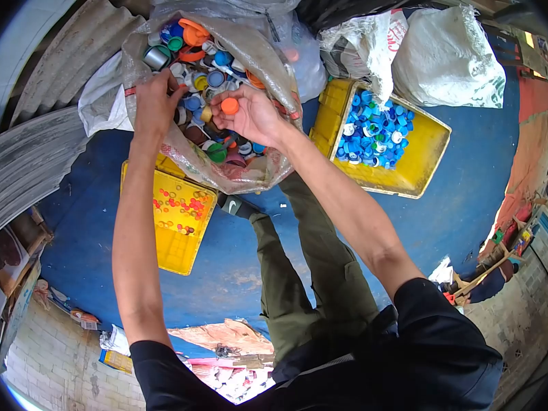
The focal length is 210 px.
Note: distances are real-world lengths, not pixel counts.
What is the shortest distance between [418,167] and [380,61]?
0.808m

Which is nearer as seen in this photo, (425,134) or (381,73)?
(381,73)

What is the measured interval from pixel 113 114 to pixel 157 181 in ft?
2.560

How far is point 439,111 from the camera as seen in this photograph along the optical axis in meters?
0.917

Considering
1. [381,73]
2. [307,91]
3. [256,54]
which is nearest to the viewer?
[256,54]

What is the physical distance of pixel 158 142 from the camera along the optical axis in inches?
10.96

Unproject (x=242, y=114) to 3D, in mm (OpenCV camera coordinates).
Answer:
(-56, -164, 350)

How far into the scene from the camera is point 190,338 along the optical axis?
261.1 centimetres

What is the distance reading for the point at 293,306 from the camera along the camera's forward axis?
576 mm

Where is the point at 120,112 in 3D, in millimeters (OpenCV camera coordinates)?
(-373, -225, 372)

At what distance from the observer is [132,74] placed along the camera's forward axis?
25.5cm

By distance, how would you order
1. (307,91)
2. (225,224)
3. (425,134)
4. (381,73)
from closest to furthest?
(381,73) → (307,91) → (425,134) → (225,224)

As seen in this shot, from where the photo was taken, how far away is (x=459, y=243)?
5.911 ft

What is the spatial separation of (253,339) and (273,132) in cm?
293.1

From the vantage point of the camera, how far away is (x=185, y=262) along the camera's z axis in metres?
1.143

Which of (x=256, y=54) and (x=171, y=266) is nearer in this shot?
(x=256, y=54)

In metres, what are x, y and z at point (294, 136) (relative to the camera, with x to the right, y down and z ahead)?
(0.033, -0.111, 0.322)

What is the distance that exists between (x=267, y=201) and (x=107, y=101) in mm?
945

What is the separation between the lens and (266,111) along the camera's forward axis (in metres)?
0.310

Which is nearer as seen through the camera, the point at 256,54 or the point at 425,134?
the point at 256,54

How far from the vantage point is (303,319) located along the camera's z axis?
0.525 meters

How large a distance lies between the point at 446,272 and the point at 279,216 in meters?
2.491

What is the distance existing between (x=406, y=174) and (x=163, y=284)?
2058mm
